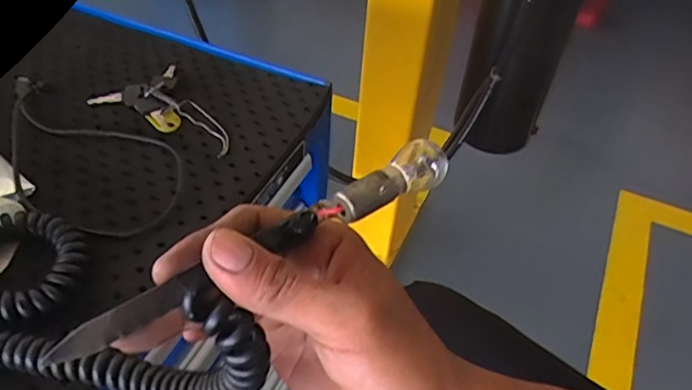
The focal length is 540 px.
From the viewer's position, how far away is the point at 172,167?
16.87 inches

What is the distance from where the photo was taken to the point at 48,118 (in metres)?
0.462

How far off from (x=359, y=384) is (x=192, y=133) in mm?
299

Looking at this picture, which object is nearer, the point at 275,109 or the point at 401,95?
the point at 275,109

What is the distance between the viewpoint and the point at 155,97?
46.5cm

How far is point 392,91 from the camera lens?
1.204 meters

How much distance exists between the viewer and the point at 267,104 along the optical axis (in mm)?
495

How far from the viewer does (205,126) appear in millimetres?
460

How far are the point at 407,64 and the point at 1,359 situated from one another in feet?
3.155

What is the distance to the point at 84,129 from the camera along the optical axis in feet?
1.493

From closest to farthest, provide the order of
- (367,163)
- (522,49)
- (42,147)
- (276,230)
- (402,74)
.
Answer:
(276,230)
(42,147)
(522,49)
(402,74)
(367,163)

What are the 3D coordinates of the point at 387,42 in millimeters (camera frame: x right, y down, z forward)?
(84, -312, 1115)

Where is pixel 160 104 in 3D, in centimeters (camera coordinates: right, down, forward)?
(-15.7, -7.6, 46.1)

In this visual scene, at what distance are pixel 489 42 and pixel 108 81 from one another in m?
0.782

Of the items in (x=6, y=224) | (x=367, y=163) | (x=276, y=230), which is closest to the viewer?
(x=276, y=230)

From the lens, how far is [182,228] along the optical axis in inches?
15.33

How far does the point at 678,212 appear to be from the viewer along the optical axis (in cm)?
184.5

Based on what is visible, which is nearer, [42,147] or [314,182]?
[42,147]

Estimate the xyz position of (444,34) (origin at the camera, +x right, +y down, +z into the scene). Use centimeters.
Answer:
(23.1, -37.6, 127.4)

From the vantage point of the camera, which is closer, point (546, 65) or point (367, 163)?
point (546, 65)

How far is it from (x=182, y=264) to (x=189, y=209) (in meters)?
0.194

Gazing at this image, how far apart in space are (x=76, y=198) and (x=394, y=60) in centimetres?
84.4

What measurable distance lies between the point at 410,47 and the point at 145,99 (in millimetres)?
727
